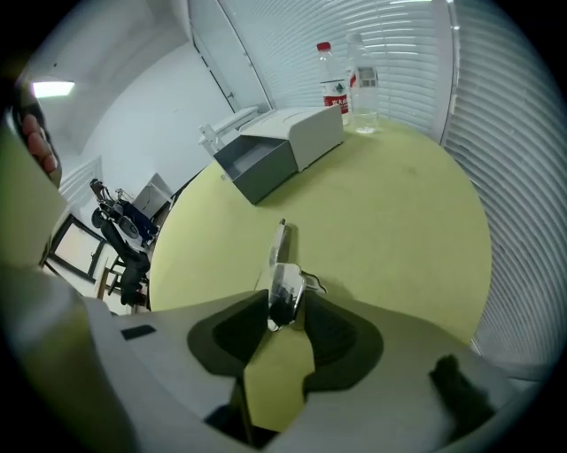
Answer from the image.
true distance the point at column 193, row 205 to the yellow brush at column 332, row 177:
yellow brush not found
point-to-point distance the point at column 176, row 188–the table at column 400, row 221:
3885 mm
